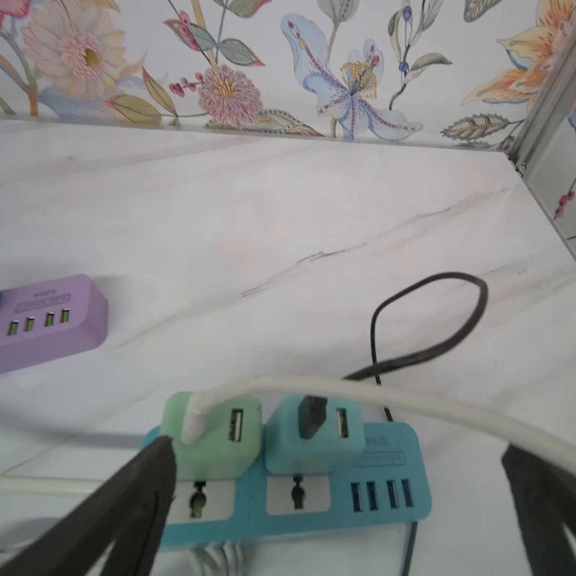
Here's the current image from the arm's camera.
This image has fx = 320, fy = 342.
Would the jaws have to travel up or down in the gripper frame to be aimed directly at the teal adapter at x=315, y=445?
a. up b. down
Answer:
b. down
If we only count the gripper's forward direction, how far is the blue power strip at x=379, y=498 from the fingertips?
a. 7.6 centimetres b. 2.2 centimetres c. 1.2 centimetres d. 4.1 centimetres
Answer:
d. 4.1 centimetres
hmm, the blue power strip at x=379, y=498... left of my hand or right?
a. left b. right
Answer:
b. right
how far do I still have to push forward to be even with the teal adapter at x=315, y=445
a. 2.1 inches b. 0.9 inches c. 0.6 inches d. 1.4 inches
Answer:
d. 1.4 inches
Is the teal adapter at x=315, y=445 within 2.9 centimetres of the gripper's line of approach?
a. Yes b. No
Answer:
b. No
